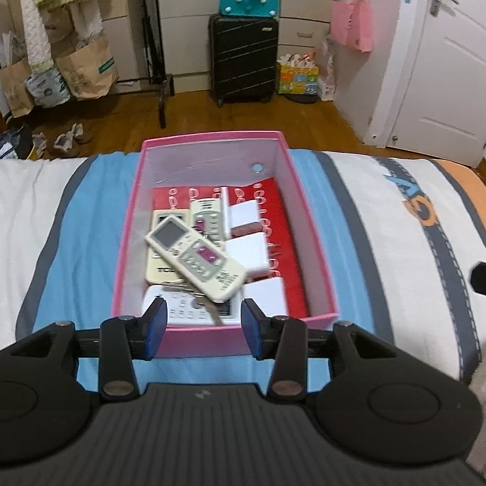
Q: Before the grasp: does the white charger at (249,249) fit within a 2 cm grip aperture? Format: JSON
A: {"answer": false}
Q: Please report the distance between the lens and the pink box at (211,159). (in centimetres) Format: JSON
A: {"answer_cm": 44.0}
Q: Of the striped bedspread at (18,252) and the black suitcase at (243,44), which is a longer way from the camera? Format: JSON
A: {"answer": "black suitcase"}
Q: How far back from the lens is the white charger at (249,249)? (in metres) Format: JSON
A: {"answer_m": 0.352}
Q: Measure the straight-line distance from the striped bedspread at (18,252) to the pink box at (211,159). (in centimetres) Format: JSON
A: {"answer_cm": 36.1}
